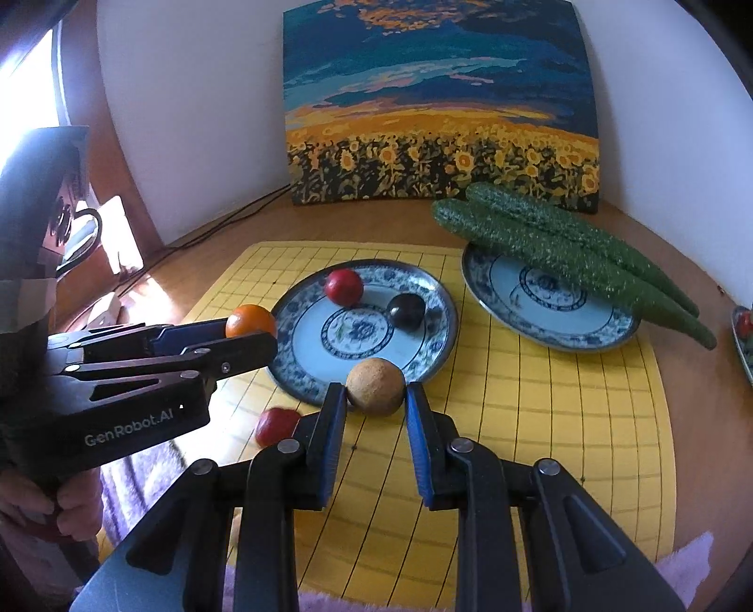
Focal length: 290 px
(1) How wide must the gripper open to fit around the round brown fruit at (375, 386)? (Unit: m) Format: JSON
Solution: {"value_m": 0.024}
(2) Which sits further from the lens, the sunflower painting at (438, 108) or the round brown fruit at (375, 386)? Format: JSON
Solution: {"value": "sunflower painting"}
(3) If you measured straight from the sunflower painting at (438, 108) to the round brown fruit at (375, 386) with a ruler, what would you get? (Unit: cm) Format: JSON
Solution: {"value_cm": 39.3}
